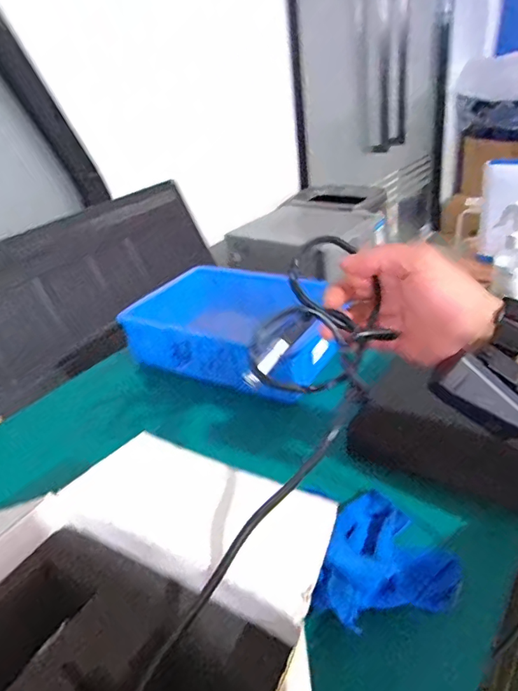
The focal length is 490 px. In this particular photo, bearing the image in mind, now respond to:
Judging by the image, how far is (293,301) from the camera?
29.53 inches

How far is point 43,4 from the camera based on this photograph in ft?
5.50

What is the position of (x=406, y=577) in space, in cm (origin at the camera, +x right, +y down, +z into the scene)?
(11.5, 18.1, 38.8)

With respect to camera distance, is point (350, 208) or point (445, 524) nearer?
point (445, 524)

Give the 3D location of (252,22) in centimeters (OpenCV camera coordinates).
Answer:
(-2.0, -103.8, 155.5)

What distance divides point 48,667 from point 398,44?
2.28 meters

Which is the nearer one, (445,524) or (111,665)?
(111,665)

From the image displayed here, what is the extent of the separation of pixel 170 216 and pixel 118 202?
13.0 centimetres

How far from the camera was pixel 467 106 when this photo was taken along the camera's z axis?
2.18 metres

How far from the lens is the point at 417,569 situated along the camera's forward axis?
1.300 ft

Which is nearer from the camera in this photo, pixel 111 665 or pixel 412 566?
pixel 111 665

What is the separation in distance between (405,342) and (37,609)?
32.6 centimetres

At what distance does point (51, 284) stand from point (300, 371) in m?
0.64

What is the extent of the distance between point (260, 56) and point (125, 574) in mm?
1696

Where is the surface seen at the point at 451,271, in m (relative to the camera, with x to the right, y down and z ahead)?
(0.139, -0.054, 0.353)

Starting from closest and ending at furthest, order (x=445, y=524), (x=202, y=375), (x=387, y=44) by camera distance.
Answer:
(x=445, y=524)
(x=202, y=375)
(x=387, y=44)

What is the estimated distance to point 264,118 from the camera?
1.75 metres

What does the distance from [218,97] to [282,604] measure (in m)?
1.84

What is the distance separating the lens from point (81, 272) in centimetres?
106.2

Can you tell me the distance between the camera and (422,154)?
2418 mm

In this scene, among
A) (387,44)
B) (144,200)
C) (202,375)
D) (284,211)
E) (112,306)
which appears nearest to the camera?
(202,375)

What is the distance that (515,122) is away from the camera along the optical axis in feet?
6.54

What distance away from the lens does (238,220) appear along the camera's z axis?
201.7 centimetres
